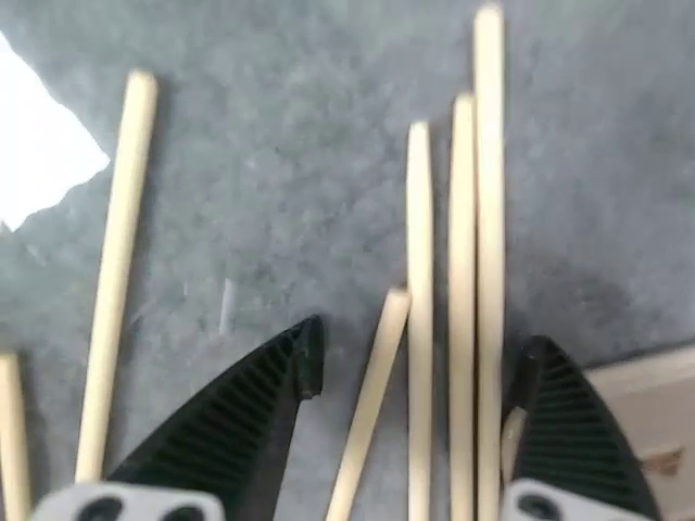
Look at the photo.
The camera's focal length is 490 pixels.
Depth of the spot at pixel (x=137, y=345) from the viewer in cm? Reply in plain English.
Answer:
The camera is separated from the spot at pixel (x=137, y=345) by 11.3 centimetres.
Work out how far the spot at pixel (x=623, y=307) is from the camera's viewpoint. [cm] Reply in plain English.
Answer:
The spot at pixel (x=623, y=307) appears at a camera distance of 11.9 centimetres.
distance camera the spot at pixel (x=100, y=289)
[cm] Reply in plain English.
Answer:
From the viewpoint of this photo, the spot at pixel (x=100, y=289) is 10.7 centimetres away.
